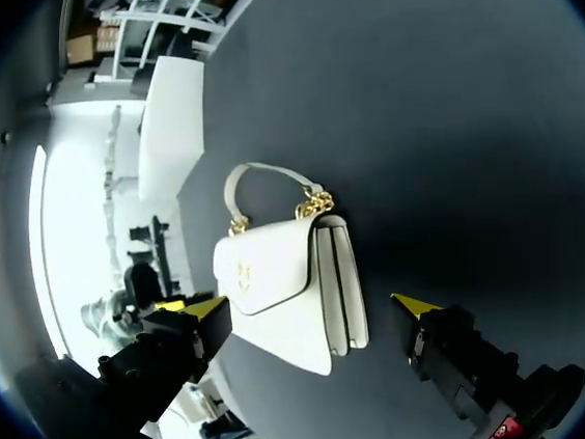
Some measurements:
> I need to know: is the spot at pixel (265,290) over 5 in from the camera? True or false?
True.
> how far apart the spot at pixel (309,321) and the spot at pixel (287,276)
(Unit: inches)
1.6 in.
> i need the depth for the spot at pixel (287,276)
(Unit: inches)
6.8 in.
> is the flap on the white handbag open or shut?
the flap looks shut.
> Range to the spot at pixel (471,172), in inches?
4.3 in.
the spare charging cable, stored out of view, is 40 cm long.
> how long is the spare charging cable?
the spare charging cable is 40 cm long.
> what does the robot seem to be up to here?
picking up a white handbag
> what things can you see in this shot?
white handbag, gripper fingers with yellow tips, dark tabletop, white box-like object
